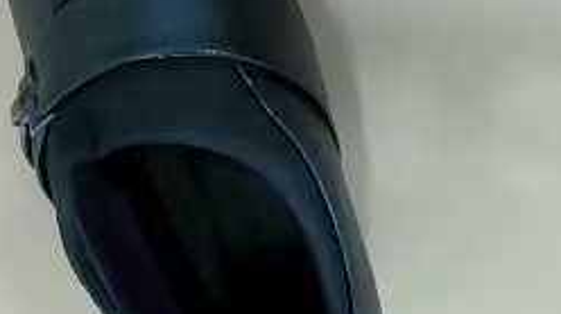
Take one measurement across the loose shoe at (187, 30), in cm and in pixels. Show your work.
True span ~ 6.9 cm
Edge pixels: (25, 70), (300, 3)
Apparent span = sqrt((300 - 25)**2 + (70 - 3)**2) = 283 px
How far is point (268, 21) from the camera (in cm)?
18.5
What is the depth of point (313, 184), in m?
0.185
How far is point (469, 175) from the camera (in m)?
0.279
